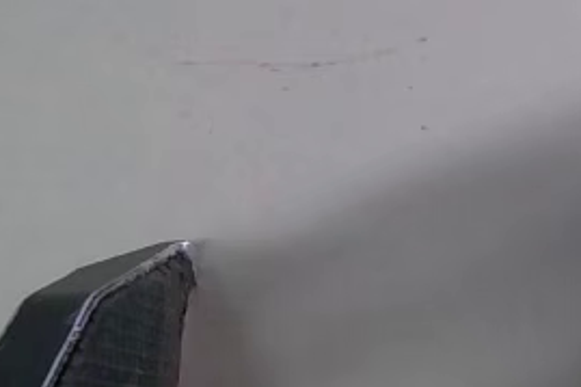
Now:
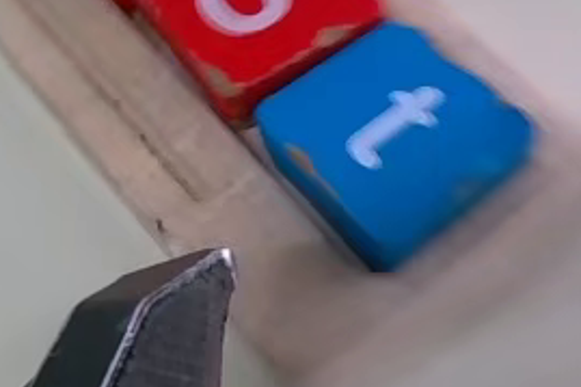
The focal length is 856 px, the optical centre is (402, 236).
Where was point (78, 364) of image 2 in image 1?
on the gripper
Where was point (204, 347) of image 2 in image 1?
on the gripper
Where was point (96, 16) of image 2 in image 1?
out of view
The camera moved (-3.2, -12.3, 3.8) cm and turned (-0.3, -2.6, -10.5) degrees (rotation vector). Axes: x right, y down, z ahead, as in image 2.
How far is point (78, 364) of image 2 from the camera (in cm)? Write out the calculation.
Match in image 1: it moves with the camera, so can't triangulate
Estimated depth ≈ 6.8 cm
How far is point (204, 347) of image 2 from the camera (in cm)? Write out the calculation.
Match in image 1: it moves with the camera, so can't triangulate
Estimated depth ≈ 8.8 cm
